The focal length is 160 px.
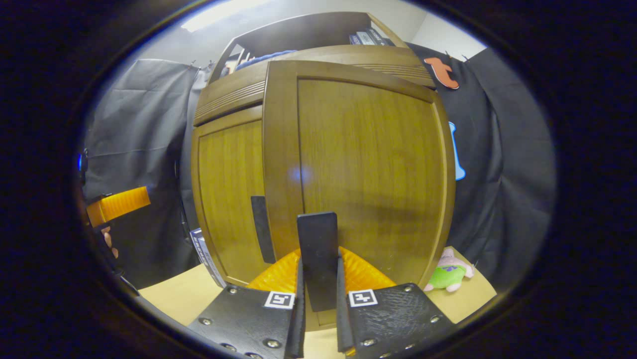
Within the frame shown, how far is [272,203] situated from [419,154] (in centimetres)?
18.1

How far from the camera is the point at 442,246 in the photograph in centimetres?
18.0

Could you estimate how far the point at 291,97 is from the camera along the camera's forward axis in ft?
0.46

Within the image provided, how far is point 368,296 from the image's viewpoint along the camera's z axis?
2.47 inches

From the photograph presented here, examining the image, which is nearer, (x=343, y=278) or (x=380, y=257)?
(x=343, y=278)

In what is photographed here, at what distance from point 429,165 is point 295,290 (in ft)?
0.69

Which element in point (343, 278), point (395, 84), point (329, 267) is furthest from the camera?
point (395, 84)

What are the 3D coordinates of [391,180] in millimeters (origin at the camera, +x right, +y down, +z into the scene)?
(81, -4, 167)

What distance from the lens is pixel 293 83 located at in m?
0.14

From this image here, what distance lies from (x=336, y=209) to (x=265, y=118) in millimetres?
123

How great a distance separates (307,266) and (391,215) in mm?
115

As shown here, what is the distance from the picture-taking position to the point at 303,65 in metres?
0.14

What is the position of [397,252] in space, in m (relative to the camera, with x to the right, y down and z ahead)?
(0.101, 0.101, 0.172)

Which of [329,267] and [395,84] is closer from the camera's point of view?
[329,267]

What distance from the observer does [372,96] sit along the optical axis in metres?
0.16

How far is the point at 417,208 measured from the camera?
0.569 feet

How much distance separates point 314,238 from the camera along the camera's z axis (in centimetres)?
11.5

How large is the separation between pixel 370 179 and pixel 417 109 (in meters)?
0.14

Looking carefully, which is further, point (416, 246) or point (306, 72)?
point (416, 246)

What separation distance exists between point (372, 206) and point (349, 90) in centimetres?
15.2

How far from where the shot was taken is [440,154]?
6.67 inches

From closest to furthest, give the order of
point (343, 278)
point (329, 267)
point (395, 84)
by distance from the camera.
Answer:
point (343, 278), point (329, 267), point (395, 84)

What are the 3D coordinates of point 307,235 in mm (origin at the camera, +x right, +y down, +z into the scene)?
(-9, 44, 115)
